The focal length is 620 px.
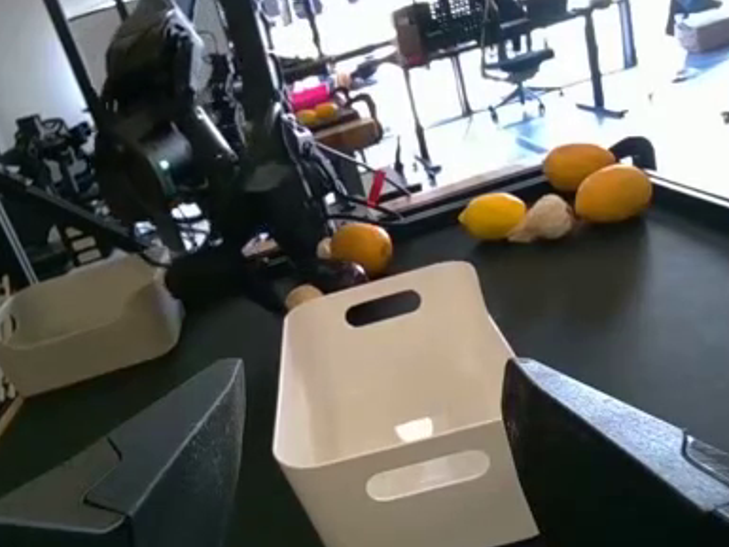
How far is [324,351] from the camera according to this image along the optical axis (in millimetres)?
432

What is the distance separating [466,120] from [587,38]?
80.7 cm

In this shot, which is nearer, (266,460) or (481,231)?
(266,460)

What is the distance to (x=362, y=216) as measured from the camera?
0.77 meters

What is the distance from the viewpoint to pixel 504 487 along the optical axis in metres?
0.27

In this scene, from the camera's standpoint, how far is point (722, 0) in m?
3.75

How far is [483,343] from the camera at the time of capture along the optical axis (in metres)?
0.41

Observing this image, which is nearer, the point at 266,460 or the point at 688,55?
the point at 266,460

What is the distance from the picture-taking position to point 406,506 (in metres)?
0.27

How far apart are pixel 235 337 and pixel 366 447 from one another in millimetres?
259

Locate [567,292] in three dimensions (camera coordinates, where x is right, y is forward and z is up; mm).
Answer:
(171, 532, -16)

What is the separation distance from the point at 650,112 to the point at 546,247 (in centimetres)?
347.9

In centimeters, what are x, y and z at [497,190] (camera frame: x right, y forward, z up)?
(16.7, 79.4, 10.5)

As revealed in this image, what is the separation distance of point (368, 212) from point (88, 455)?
2.364 ft

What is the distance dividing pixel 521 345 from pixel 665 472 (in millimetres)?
418

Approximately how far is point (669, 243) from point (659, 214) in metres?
0.07

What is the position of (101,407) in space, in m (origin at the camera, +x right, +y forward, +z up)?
(-0.247, 0.560, -0.126)

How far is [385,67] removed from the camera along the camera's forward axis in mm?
3488

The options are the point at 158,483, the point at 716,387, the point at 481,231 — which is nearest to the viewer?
the point at 158,483

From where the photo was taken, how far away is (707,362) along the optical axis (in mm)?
403

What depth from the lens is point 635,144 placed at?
756 millimetres

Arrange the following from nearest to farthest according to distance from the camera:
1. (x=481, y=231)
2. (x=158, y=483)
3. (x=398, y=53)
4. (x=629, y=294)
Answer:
(x=158, y=483) < (x=629, y=294) < (x=481, y=231) < (x=398, y=53)

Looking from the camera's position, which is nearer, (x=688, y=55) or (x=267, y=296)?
(x=267, y=296)
